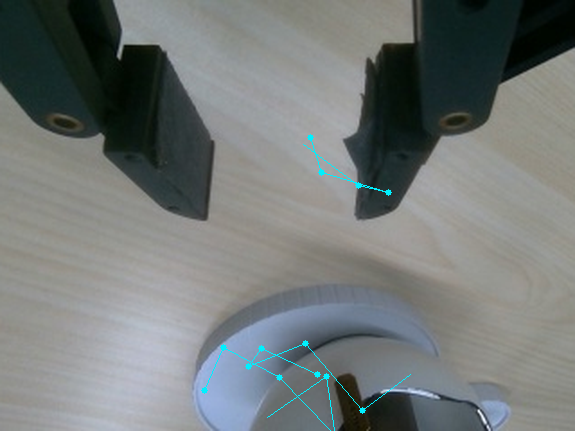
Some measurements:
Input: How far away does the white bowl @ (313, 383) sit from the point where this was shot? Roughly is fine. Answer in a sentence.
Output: The z-distance from the camera to the white bowl @ (313, 383) is 0.19 metres.
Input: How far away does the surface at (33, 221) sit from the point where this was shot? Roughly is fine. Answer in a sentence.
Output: Seen from the camera, the surface at (33, 221) lies at a depth of 0.19 metres.
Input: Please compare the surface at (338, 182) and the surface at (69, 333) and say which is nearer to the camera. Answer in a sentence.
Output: Looking at the surface at (338, 182) and the surface at (69, 333), what sits nearer the lens is the surface at (338, 182).
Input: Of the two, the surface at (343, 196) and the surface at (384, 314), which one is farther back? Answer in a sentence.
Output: Of the surface at (343, 196) and the surface at (384, 314), the camera is farther from the surface at (384, 314).
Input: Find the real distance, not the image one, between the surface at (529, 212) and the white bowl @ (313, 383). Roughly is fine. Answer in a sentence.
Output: The distance from the surface at (529, 212) to the white bowl @ (313, 383) is 0.15 metres.
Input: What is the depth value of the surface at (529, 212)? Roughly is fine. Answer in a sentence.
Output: The surface at (529, 212) sits 0.21 metres from the camera.
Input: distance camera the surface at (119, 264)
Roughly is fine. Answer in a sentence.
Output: Looking through the camera, the surface at (119, 264) is about 0.21 metres away.
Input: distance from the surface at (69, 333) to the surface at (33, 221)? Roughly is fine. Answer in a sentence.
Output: In the real scene, the surface at (69, 333) and the surface at (33, 221) are separated by 0.08 metres, point to point.
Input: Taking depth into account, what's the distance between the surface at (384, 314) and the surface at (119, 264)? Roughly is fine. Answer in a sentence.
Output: A string stretched from the surface at (384, 314) to the surface at (119, 264) would measure 0.15 metres.
